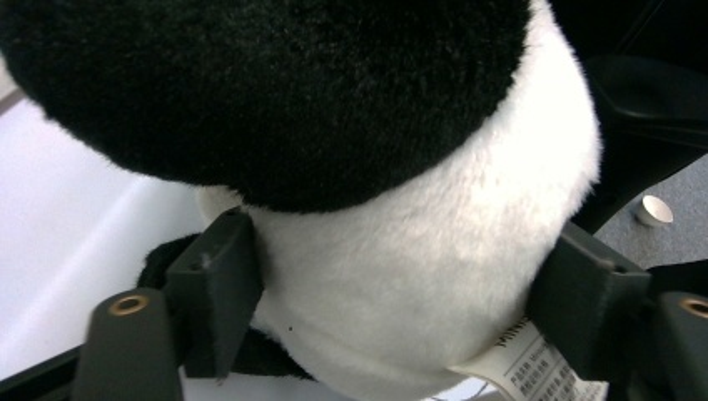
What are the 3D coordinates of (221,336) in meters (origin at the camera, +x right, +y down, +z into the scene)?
(-0.025, 0.026, 0.068)

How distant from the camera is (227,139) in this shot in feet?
0.205

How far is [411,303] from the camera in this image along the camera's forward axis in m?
0.082

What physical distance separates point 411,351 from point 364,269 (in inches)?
0.82

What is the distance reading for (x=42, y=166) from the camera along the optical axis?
0.192m

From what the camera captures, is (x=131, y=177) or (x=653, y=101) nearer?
(x=131, y=177)

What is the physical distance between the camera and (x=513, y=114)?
0.078 metres

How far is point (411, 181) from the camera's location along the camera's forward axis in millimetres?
76

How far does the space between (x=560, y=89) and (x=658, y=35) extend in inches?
15.66

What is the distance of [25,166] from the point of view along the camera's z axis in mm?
190

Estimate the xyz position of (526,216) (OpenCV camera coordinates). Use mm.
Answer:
(36, 3, 75)

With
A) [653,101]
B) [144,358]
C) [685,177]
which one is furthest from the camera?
[685,177]

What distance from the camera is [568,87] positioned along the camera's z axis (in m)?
0.083

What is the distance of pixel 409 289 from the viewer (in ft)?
0.278

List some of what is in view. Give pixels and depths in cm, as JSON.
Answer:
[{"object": "white fur", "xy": [401, 283], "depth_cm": 8.4}, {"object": "printed label", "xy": [535, 368], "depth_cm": 7.9}]

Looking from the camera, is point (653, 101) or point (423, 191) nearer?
point (423, 191)

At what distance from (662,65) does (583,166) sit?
1.264 ft

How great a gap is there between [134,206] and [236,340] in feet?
0.488
